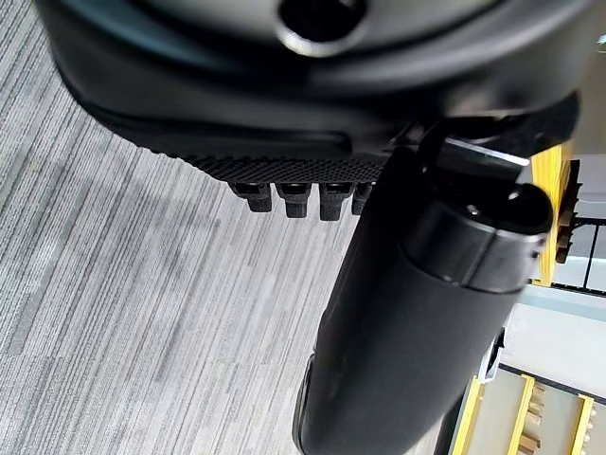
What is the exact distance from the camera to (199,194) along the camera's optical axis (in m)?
0.68

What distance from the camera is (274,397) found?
40.82 inches

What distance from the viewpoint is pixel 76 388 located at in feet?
1.87

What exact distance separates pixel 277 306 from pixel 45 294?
0.58m

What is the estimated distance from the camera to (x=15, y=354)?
0.49 meters

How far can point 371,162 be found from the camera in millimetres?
88

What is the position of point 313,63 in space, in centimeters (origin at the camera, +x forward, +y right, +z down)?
(4.5, -0.1, -2.8)

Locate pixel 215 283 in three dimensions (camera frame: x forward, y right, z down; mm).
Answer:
(762, -269, 116)

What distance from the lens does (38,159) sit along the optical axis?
1.530 feet

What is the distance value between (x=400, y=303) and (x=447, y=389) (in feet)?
0.10

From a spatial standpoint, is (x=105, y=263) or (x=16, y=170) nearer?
(x=16, y=170)

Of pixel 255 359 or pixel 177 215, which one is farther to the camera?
pixel 255 359

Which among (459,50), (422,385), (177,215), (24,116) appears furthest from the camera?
(177,215)

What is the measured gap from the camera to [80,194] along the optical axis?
518 millimetres

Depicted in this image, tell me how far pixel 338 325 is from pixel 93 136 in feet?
2.06

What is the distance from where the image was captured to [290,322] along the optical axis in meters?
1.02

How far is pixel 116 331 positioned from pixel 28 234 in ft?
0.81

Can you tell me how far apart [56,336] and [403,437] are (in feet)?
2.25

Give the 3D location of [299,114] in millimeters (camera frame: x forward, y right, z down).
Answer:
(54, -3, -24)

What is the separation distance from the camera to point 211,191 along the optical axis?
702mm

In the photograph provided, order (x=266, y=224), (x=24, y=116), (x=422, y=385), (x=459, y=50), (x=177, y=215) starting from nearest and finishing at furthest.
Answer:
(x=459, y=50)
(x=422, y=385)
(x=24, y=116)
(x=177, y=215)
(x=266, y=224)

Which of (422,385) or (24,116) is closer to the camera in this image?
(422,385)

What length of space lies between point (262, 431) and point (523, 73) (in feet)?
4.03
